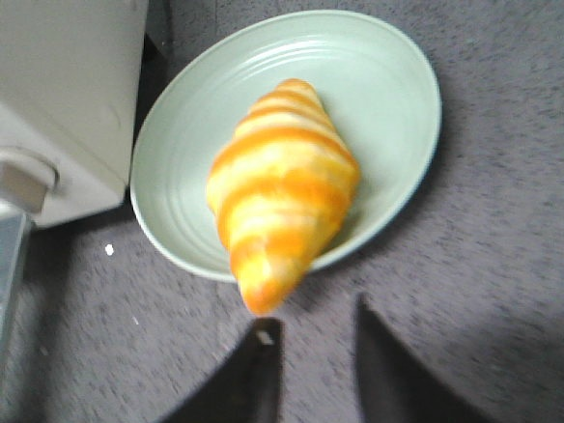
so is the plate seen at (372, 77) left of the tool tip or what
No.
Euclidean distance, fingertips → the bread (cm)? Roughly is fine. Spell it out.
Twelve centimetres.
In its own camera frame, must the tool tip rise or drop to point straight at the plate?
Up.
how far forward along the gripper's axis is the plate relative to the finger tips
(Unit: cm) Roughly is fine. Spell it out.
Twenty-two centimetres.
